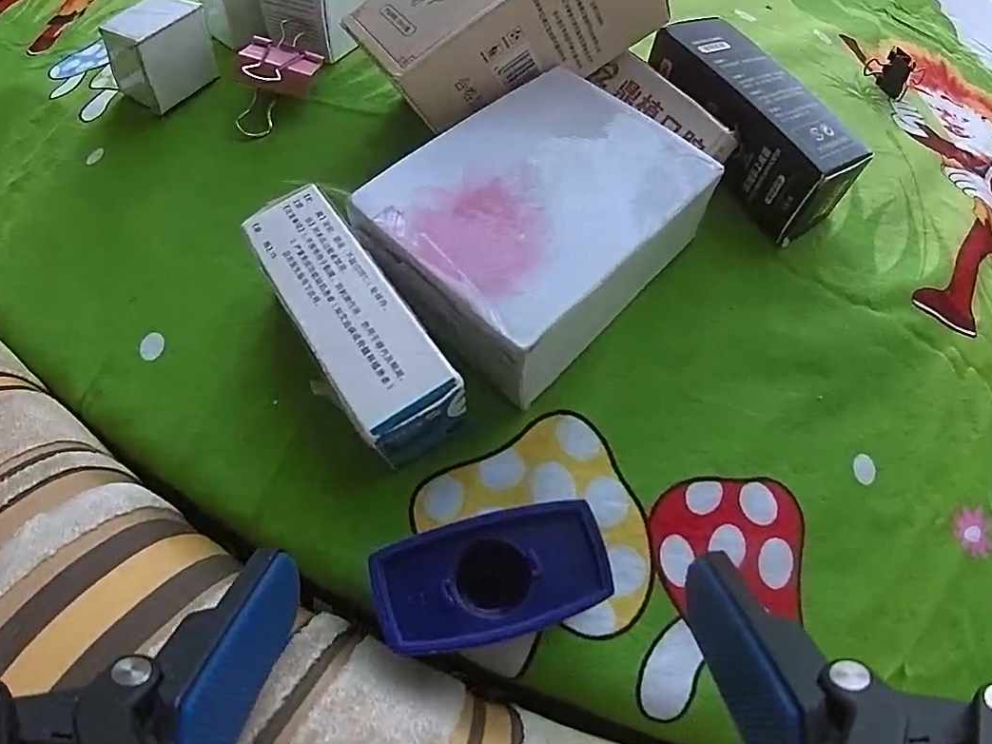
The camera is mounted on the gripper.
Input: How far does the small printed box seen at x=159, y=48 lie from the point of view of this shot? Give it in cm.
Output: approximately 17.8 cm
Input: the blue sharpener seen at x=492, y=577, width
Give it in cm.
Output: approximately 2.7 cm
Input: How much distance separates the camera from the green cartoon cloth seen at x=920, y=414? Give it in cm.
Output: approximately 16.5 cm
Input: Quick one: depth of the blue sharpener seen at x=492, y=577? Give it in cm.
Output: approximately 12.2 cm
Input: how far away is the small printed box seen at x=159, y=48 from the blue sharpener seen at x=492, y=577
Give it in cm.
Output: approximately 23.1 cm
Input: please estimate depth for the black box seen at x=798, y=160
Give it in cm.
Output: approximately 15.9 cm
